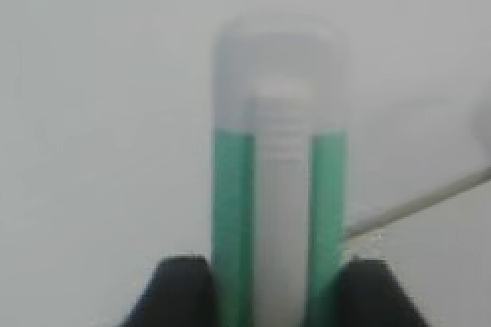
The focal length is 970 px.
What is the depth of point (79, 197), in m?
0.32
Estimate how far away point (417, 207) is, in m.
0.33
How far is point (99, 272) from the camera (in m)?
0.30
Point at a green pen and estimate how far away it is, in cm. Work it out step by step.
Position in the image: (251, 146)
Opposite edges: (219, 298), (329, 299)
Size in the image = sqrt((329 - 219)**2 + (299 - 298)**2) = 110 px
Physical size ~ 1.3 cm
Depth = focal length * physical size / size in the image = 970 * 1.3 / 110 = 11.5 cm
